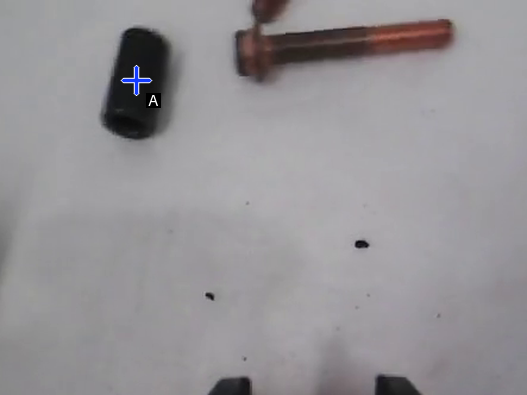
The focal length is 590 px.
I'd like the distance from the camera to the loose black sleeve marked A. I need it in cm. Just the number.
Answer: 21.3
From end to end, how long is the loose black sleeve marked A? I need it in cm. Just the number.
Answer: 4.2
